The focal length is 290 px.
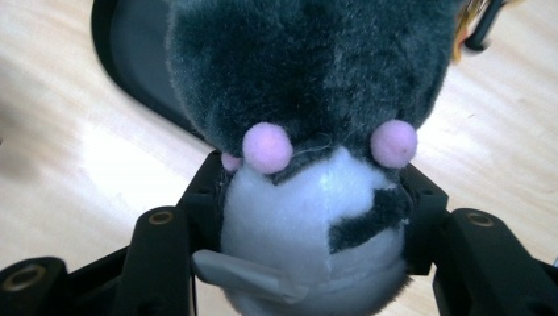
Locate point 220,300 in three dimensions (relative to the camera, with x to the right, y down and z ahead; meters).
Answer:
(-0.061, 0.150, 0.298)

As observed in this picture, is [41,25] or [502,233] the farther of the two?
[41,25]

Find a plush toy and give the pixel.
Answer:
(309, 132)

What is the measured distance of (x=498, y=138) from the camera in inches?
11.56

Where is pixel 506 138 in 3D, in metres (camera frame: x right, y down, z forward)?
(0.236, -0.020, 0.294)

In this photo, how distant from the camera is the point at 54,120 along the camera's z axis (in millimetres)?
289

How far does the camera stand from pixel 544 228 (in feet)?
0.98

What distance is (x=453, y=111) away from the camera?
292 millimetres

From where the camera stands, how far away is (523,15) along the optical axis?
0.29 m

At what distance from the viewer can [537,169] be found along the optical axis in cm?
29.6

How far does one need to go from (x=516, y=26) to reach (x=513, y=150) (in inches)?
4.98

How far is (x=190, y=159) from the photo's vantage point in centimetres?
29.2

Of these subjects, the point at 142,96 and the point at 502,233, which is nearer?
the point at 502,233

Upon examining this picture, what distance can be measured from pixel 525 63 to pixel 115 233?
0.46 meters

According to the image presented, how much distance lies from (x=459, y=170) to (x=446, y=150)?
0.03 meters

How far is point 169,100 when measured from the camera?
288mm

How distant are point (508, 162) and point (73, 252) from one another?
1.515 feet
